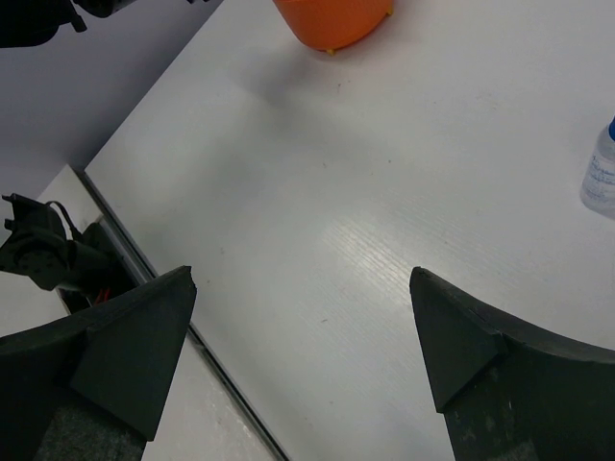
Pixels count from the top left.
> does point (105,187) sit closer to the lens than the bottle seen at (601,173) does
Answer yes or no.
no
